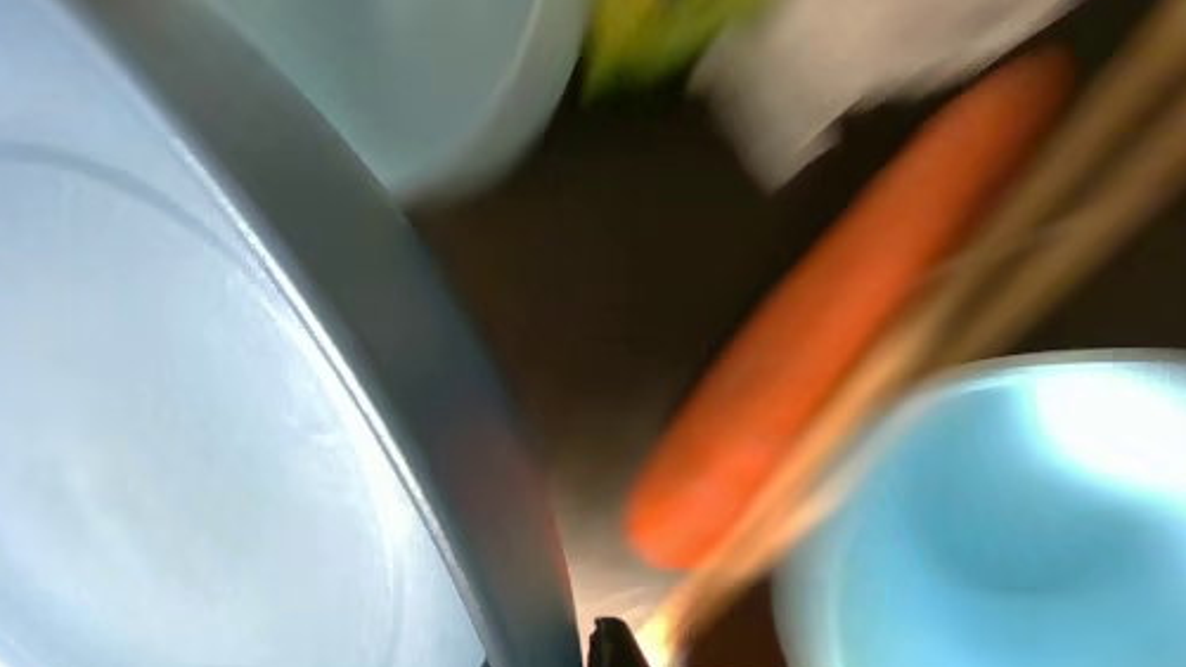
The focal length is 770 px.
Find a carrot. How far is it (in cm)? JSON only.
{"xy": [905, 225], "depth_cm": 16.8}
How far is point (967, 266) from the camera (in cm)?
17.3
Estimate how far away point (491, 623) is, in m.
0.071
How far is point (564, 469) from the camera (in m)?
0.232
